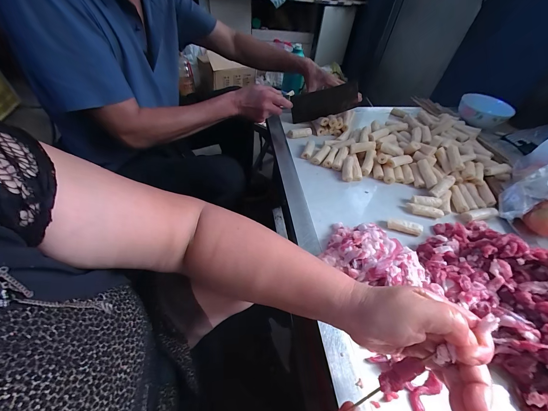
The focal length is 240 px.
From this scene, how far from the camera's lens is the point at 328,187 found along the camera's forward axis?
0.520 metres

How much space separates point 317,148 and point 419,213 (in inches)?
10.51

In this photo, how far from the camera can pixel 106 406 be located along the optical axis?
0.684 feet

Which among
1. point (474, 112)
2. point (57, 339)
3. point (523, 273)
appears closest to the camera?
point (57, 339)

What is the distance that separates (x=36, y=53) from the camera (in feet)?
1.278

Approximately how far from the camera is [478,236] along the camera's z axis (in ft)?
1.303

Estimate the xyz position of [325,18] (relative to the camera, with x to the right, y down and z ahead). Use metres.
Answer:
(0.322, -1.173, 1.508)

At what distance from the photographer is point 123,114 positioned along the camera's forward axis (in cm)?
48.1

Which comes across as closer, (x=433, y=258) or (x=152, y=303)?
(x=152, y=303)

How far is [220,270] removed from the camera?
10.56 inches

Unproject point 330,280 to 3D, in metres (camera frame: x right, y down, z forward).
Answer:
(0.057, 0.077, 0.245)

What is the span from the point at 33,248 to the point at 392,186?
562 millimetres

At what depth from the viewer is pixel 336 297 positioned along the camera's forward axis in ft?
0.769

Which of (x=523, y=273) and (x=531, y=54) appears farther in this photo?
(x=531, y=54)

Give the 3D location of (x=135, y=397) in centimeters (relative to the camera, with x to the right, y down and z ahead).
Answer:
(-13.5, 18.7, 23.5)

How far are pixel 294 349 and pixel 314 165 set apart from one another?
1.904ft

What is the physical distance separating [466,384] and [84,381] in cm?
31.5

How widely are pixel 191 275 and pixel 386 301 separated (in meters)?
0.223

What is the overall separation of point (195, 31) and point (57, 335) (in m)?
0.744

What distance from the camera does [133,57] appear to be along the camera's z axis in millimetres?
506

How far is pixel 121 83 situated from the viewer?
0.466m

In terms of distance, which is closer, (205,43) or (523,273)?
(523,273)

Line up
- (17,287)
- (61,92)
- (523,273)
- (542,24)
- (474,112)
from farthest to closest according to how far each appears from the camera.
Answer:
(542,24) > (474,112) > (61,92) > (523,273) > (17,287)
